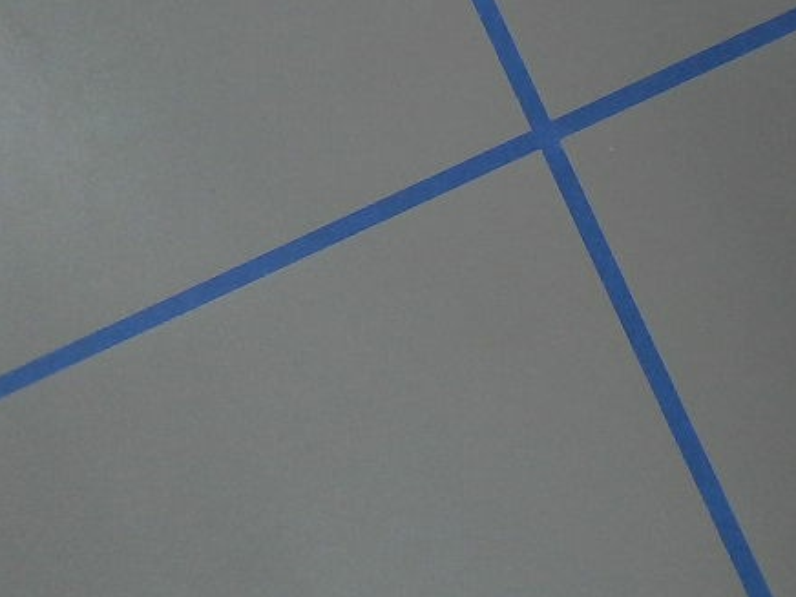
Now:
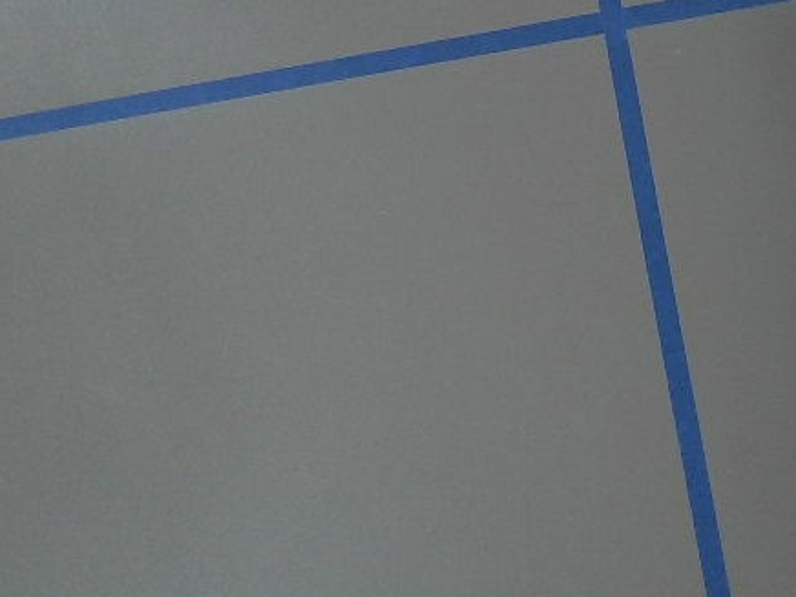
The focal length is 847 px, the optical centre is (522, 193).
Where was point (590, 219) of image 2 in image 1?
[573, 322]
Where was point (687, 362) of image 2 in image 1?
[694, 430]
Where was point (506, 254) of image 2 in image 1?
[505, 374]
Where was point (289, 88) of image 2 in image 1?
[269, 273]
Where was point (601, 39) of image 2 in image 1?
[539, 155]
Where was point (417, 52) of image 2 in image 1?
[375, 210]
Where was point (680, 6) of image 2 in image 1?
[602, 106]
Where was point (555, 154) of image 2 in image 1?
[525, 270]
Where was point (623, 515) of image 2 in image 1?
[673, 585]
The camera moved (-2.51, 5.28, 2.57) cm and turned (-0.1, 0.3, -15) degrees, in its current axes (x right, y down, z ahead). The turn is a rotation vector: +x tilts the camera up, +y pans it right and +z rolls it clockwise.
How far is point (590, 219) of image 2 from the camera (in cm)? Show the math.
Same point in image 1: (573, 322)
Lens distortion: small
Corrected for the turn = (573, 322) rotated by (0.1, -0.3, 15) degrees = (534, 329)
Shift in y = 329 - 219 = 110 px
Pixels from centre = 329 - 193 = 136 px
Depth = (focal length * move down - pixels from centre * move ahead) / shift = (847 * 5.28 - 136 * 2.57) / 110 = (4472.16 - 349.52) / 110 = 4122.64 / 110 = 37.5 cm
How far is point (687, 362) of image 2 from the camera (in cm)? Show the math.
Same point in image 1: (694, 430)
Lens distortion: small
Corrected for the turn = (694, 430) rotated by (0.1, -0.3, 15) degrees = (622, 464)
Shift in y = 464 - 362 = 102 px
Pixels from centre = 464 - 193 = 271 px
Depth = (focal length * move down - pixels from centre * move ahead) / shift = (847 * 5.28 - 271 * 2.57) / 102 = (4472.16 - 696.47) / 102 = 3775.69 / 102 = 37.0 cm
